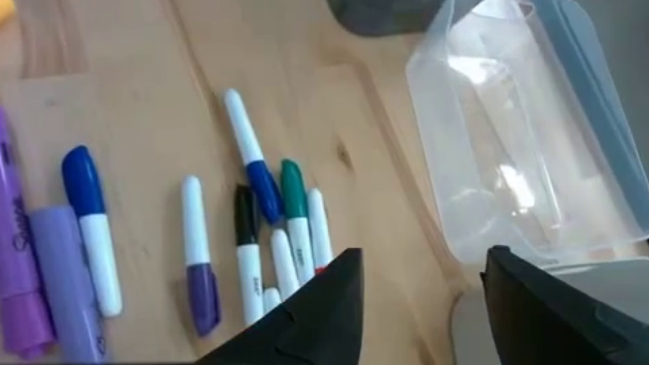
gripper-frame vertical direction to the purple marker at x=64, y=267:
down
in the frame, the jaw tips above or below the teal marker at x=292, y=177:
below
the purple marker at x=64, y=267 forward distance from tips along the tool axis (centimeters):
8.3
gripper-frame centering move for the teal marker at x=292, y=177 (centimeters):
left by 7.1 / down by 2.7
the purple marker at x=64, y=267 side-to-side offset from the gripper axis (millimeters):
left by 162
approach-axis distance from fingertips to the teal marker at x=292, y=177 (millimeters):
163
